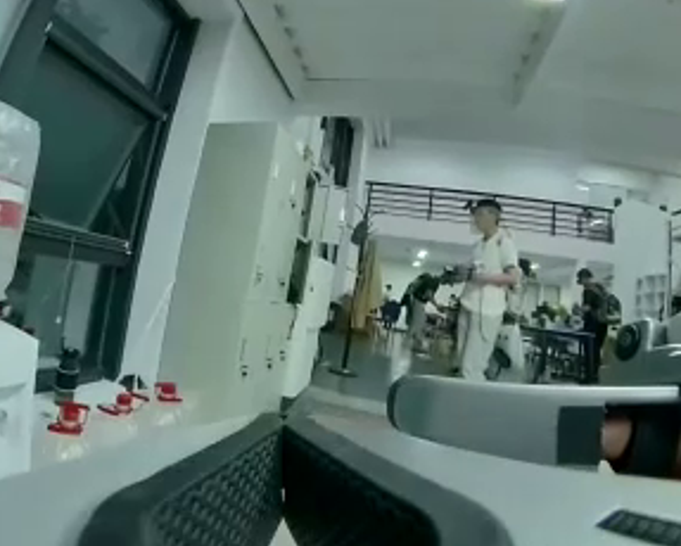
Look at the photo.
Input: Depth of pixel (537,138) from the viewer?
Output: Pixel (537,138) appears at a camera distance of 2.77 m.
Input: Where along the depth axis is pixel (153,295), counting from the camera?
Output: Judging by eye, pixel (153,295) is 1.67 m from the camera.
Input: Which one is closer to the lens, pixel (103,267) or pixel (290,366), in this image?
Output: Comparing how far pixel (103,267) and pixel (290,366) are from the camera, the nearer is pixel (103,267).
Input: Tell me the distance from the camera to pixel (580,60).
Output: The distance from the camera to pixel (580,60) is 2.16 m.
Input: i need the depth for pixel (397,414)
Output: Measured from the camera, pixel (397,414) is 0.14 m away.
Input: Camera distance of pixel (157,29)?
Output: Seen from the camera, pixel (157,29) lies at a depth of 1.68 m.
